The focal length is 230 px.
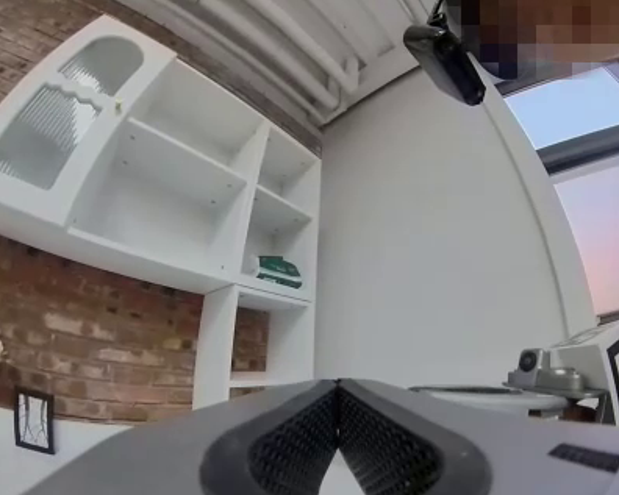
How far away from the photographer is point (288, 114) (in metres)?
1.588

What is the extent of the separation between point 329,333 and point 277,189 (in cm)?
76.0

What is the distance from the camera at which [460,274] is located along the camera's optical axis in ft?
2.511

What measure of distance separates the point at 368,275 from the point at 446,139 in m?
0.782

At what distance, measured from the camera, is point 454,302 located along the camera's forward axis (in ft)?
2.449

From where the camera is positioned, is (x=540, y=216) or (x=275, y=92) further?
(x=275, y=92)

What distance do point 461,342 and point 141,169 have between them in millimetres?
1232

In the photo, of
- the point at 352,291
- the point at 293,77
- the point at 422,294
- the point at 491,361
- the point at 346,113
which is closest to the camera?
the point at 491,361

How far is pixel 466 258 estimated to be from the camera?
2.516ft

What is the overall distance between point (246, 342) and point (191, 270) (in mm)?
501

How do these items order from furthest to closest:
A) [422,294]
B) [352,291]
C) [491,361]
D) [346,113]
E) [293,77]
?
[346,113] > [293,77] > [352,291] > [422,294] > [491,361]

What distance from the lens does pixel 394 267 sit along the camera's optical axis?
0.968 m

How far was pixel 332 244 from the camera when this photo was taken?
1277 mm

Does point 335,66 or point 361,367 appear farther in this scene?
point 335,66

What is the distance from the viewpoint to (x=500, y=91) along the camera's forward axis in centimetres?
111.1

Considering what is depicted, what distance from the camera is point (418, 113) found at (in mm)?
1182

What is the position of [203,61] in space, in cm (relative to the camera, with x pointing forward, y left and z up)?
(114.9, 63.6, 108.5)

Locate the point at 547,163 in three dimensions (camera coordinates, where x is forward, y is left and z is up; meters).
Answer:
(0.809, -1.170, 0.447)

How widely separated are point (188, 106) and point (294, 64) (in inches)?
29.44

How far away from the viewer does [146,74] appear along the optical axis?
54.9 cm

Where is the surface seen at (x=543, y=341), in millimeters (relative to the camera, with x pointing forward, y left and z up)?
(494, -716, -287)

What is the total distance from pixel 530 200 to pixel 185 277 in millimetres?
1176

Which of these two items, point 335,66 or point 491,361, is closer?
point 491,361
